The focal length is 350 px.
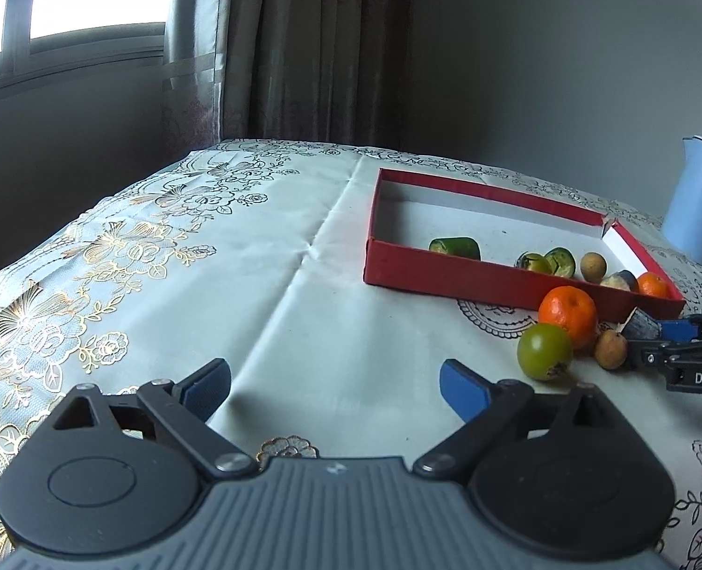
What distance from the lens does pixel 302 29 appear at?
66.8cm

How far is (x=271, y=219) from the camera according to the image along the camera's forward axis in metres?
0.321

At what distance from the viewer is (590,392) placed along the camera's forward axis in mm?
81

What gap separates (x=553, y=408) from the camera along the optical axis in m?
0.085

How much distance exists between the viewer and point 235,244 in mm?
276

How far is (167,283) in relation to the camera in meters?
0.221

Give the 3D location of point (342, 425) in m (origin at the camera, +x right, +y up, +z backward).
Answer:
(-0.004, -0.063, -0.147)

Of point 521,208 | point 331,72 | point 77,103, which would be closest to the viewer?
point 521,208

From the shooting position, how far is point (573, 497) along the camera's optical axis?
44 mm

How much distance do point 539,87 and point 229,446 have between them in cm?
129.2

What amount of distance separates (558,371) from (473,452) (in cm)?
13.3

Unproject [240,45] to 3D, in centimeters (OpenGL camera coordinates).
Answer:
(-22.2, 49.2, -56.4)

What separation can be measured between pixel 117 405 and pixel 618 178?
1.311 meters

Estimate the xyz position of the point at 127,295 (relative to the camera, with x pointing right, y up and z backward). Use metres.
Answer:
(-0.153, -0.008, -0.205)

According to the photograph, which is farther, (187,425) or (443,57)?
(443,57)

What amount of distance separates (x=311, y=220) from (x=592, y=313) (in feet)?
0.829

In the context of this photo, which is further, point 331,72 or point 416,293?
point 331,72

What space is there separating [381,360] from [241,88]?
677 mm

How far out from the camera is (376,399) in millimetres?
162

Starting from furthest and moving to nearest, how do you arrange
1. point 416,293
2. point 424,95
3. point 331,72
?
point 424,95 → point 331,72 → point 416,293

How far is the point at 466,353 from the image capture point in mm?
195

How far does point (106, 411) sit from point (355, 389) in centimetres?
11.7

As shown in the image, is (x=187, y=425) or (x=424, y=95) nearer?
(x=187, y=425)
